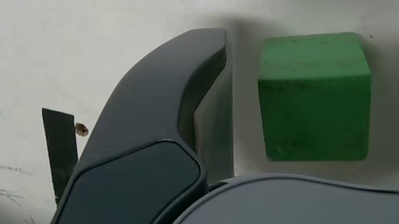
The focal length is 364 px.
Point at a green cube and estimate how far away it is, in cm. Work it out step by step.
Location: (314, 97)
Endpoints: (260, 98), (370, 96)
Size in pixels = √((370 - 260)² + (98 - 96)²) = 110 px
Actual size ≈ 3.7 cm
Depth = focal length × actual size / size in pixels = 364 × 3.7 / 110 = 12.2 cm
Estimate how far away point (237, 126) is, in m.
0.190
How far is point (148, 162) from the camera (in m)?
0.072
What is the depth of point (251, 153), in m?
0.196
